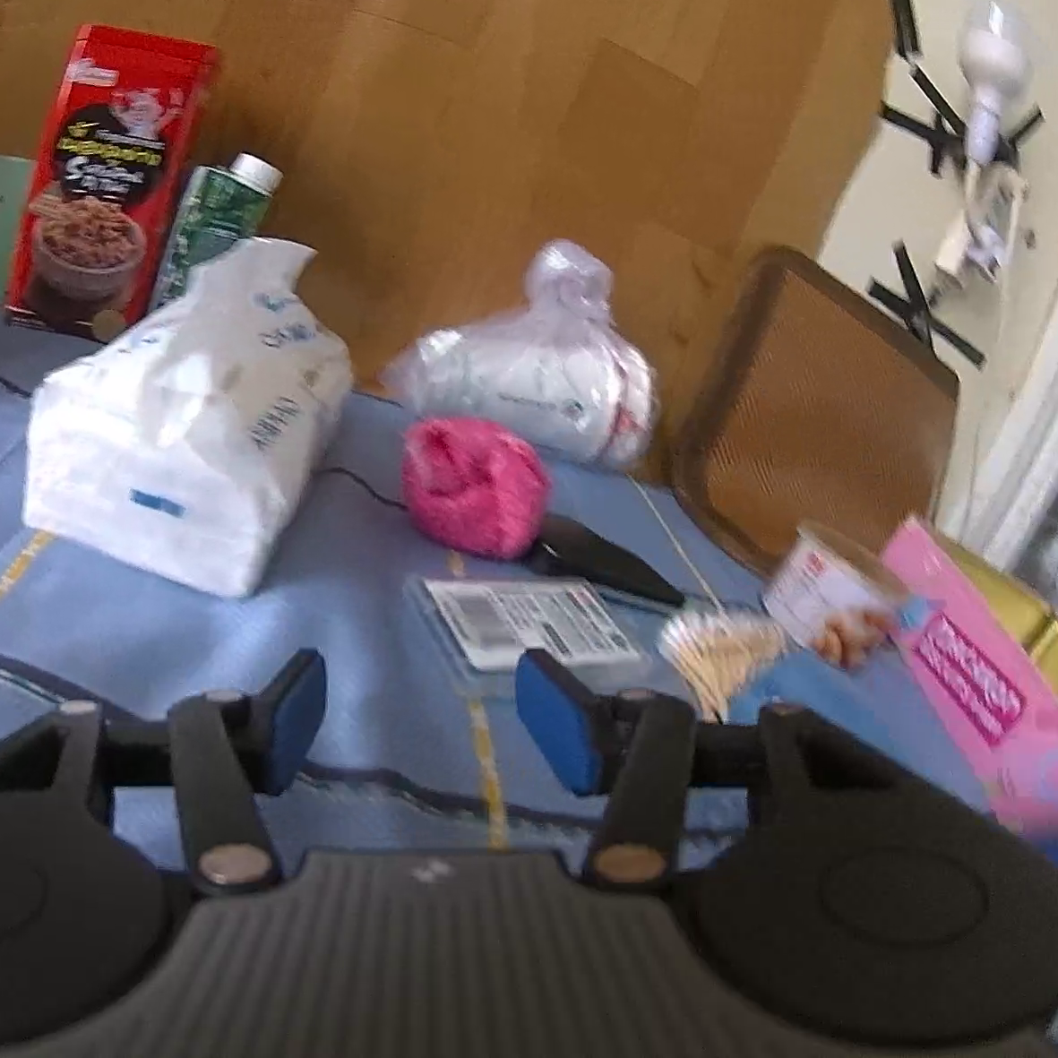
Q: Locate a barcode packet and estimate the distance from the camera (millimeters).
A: 528,615, 242 mm
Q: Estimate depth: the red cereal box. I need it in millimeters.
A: 306
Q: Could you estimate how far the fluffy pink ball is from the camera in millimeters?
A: 269
